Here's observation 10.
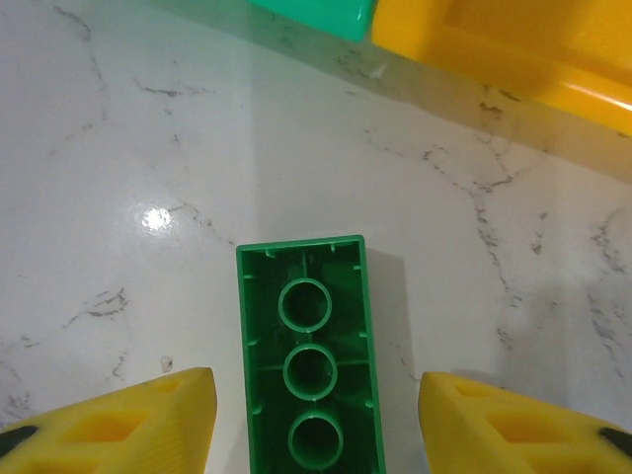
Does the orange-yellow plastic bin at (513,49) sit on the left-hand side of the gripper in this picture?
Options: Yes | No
No
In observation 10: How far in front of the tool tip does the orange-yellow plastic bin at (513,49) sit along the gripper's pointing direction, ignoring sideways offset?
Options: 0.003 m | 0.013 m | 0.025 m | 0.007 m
0.025 m
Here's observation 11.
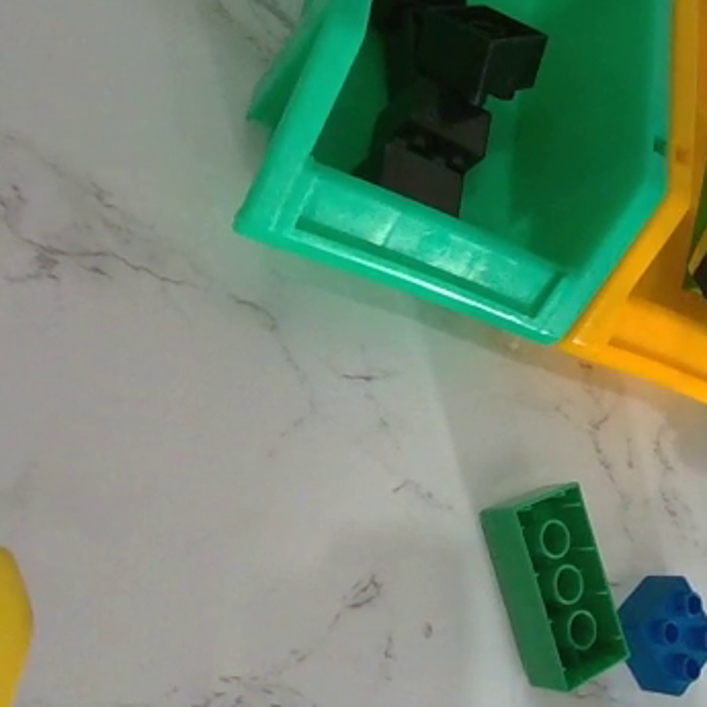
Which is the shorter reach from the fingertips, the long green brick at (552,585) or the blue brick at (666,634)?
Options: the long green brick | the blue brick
the long green brick
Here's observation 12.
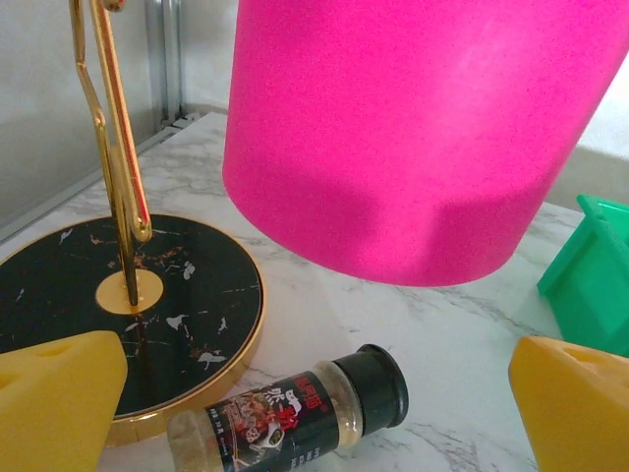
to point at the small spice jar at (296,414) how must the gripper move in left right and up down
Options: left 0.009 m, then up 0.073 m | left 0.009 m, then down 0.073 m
left 0.009 m, then down 0.073 m
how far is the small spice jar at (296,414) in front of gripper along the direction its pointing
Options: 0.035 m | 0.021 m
0.035 m
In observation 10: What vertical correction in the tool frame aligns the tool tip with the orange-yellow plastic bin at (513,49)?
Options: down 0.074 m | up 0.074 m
up 0.074 m
